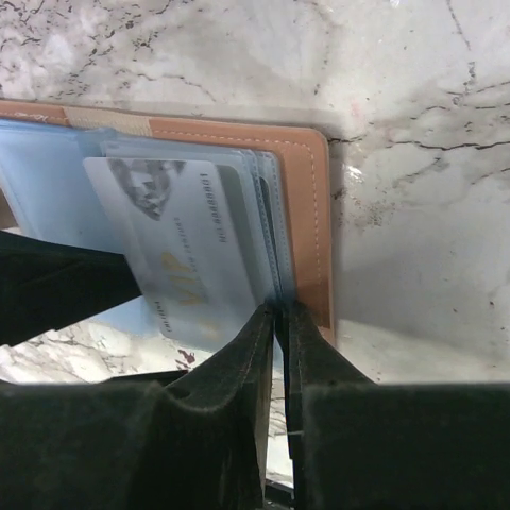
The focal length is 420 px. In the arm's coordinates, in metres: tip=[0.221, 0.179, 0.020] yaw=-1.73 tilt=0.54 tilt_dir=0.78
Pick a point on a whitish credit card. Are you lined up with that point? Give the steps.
Whitish credit card: pixel (166, 207)
Spot straight below the gripper: (296, 298)
Offset right in the image ≈ -0.039 m
Offset up in the image ≈ 0.037 m
Image right, in the arm's axes = (cos(yaw), sin(yaw)) = (cos(-1.73), sin(-1.73)) = (-0.159, -0.987)
Image up, in the arm's axes = (-sin(yaw), cos(yaw)) = (0.987, -0.159)
Move = offset right * image right + offset up * image up = -0.039 * (-0.159, -0.987) + 0.037 * (0.987, -0.159) = (0.043, 0.033) m
New position = tip + move = (0.221, 0.179) + (0.043, 0.033) = (0.264, 0.212) m
Length of the move = sqrt(0.043^2 + 0.033^2) = 0.054 m
Lined up (within 0.02 m)? 0.054 >= 0.02, so no
